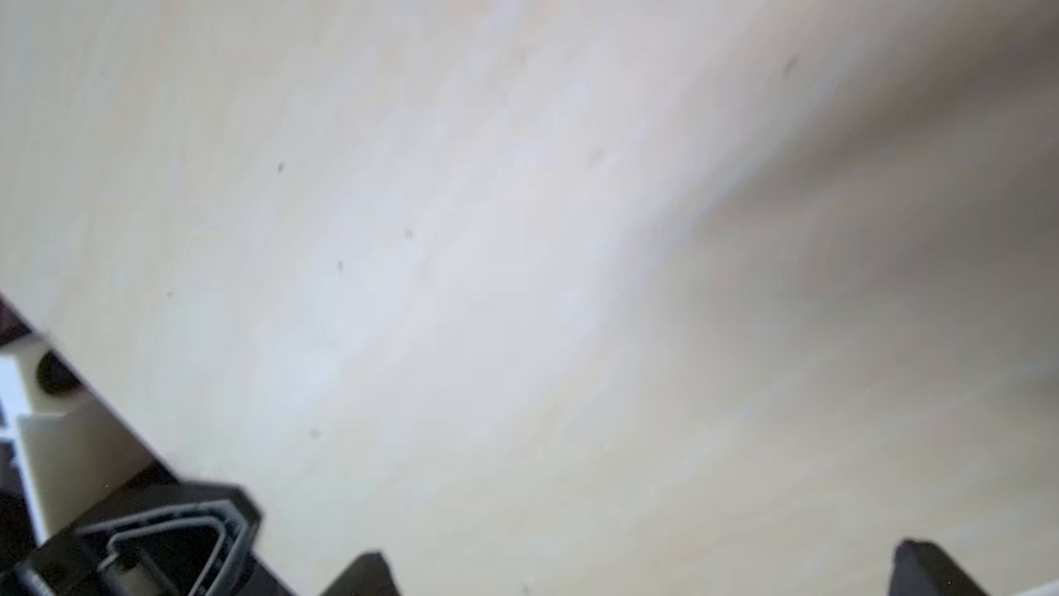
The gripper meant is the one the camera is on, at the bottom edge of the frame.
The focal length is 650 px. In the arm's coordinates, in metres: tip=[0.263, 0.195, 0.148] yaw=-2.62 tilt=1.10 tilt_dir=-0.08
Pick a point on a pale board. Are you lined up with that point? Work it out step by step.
Pale board: pixel (725, 116)
Going straight down, the gripper lands at: (964, 497)
Gap right in the image ≈ -0.016 m
Gap up in the image ≈ 0.071 m
Image right, in the arm's axes = (cos(yaw), sin(yaw)) = (cos(-2.62), sin(-2.62)) = (-0.867, -0.498)
Image up, in the arm's axes = (-sin(yaw), cos(yaw)) = (0.498, -0.867)
Move = gap right * image right + gap up * image up = -0.016 * (-0.867, -0.498) + 0.071 * (0.498, -0.867) = (0.049, -0.054) m
Goal = tip + move = (0.263, 0.195) + (0.049, -0.054) = (0.312, 0.141) m
Length of the move = sqrt(0.049^2 + (-0.054)^2) = 0.073 m
Lined up (within 0.02 m)? 0.073 >= 0.02, so no
